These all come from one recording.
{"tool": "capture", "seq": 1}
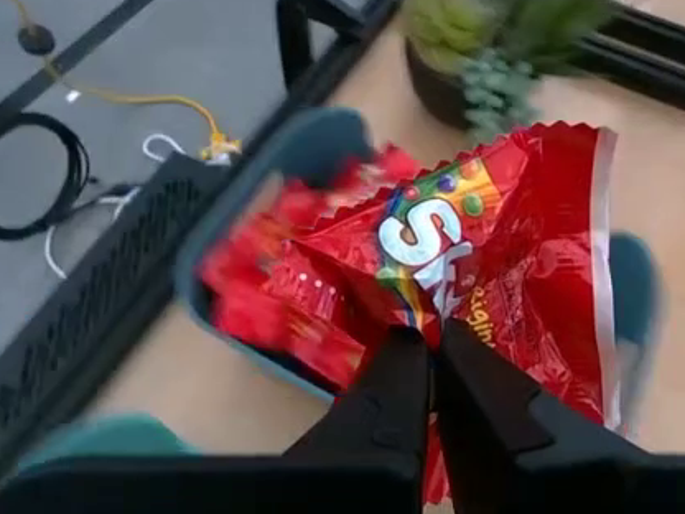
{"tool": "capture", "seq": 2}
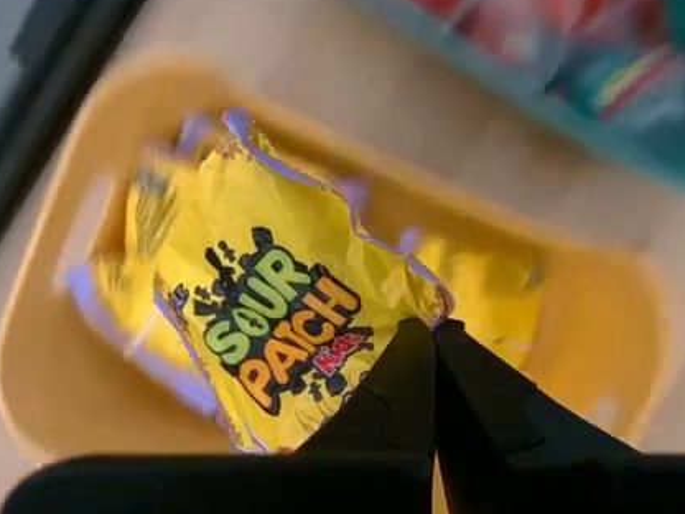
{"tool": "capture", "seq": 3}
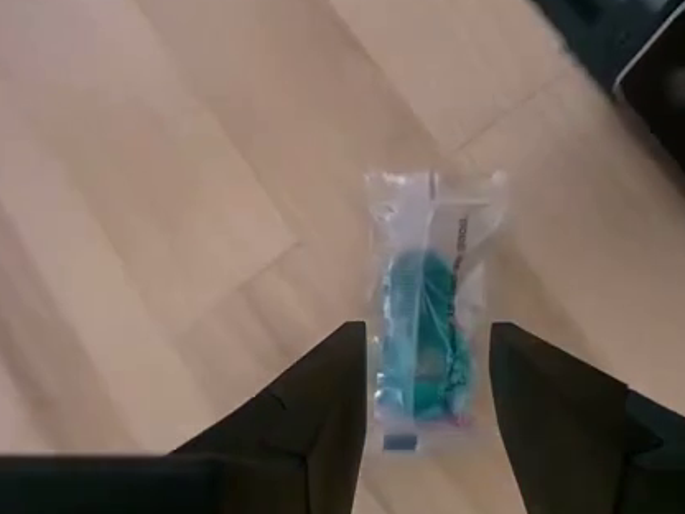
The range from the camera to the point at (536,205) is 0.139 meters.
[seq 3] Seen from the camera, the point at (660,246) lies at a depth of 0.131 meters.
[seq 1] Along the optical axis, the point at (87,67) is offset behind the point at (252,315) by 1.349 meters.
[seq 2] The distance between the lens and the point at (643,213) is 0.229 meters.
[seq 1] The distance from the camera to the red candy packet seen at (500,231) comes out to 0.111 meters.
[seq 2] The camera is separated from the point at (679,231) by 0.228 meters.
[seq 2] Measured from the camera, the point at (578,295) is 0.210 meters away.
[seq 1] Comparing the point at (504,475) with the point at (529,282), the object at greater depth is the point at (529,282).
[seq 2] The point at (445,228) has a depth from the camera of 0.216 meters.
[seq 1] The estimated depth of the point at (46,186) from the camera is 1.349 meters.
